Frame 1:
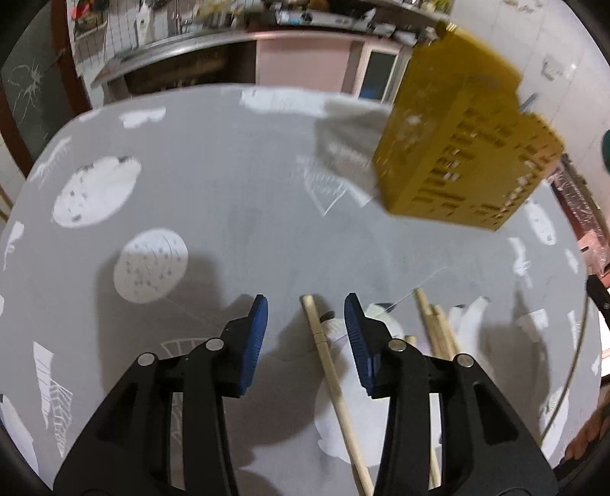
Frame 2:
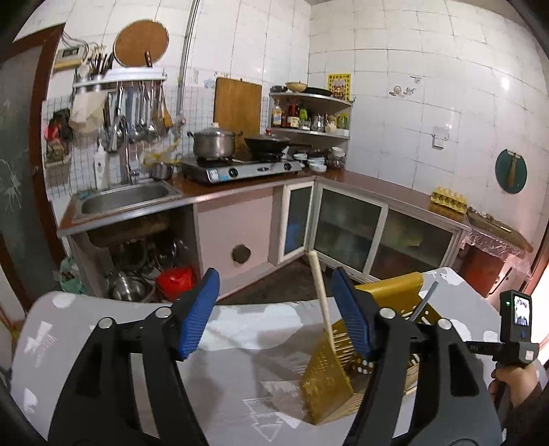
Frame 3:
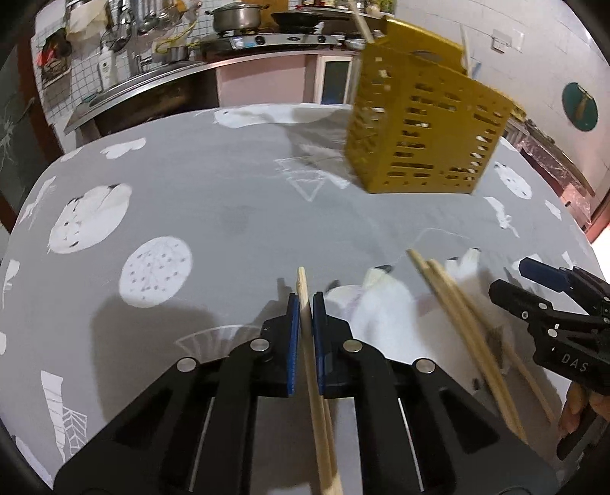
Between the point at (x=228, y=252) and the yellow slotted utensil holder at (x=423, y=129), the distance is 18 centimetres.
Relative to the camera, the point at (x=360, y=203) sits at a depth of 20 centimetres.
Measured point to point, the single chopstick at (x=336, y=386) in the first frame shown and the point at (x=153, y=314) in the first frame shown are 12 centimetres apart.
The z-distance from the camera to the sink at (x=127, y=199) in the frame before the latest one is 80 centimetres.
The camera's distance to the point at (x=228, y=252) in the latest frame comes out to 16 centimetres.
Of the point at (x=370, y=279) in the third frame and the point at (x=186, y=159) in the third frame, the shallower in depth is the point at (x=370, y=279) in the third frame.
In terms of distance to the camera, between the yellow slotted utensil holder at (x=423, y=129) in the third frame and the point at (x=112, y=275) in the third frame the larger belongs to the yellow slotted utensil holder at (x=423, y=129) in the third frame.
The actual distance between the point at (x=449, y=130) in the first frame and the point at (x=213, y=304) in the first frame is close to 18 centimetres.
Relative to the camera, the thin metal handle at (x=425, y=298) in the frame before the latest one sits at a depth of 20 centimetres.
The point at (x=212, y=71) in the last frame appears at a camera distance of 70 centimetres.
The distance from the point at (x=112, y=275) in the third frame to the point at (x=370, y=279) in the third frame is 19 centimetres.
